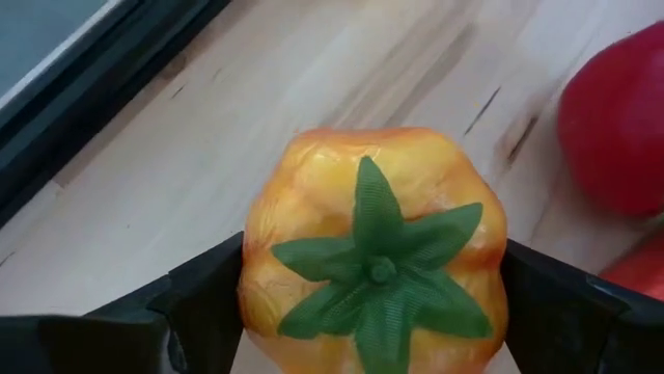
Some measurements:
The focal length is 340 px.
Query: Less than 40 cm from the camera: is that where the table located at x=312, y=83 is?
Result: yes
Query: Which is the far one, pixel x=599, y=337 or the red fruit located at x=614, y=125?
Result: the red fruit located at x=614, y=125
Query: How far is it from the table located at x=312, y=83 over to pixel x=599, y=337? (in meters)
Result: 0.130 m
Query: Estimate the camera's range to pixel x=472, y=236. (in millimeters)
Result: 77 mm
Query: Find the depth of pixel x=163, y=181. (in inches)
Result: 5.5 in
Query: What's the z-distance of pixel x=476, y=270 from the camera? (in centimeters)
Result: 7.8 cm
